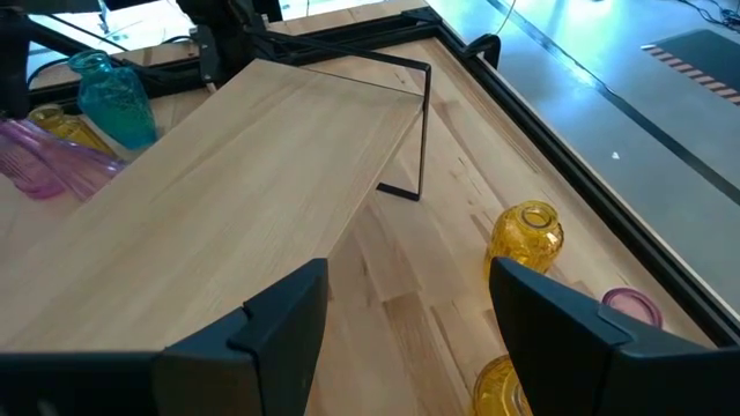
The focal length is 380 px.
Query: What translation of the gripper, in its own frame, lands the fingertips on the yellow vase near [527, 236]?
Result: right: 11.9 centimetres, down: 8.1 centimetres, forward: 19.9 centimetres
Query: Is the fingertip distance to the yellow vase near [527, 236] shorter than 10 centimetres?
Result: no
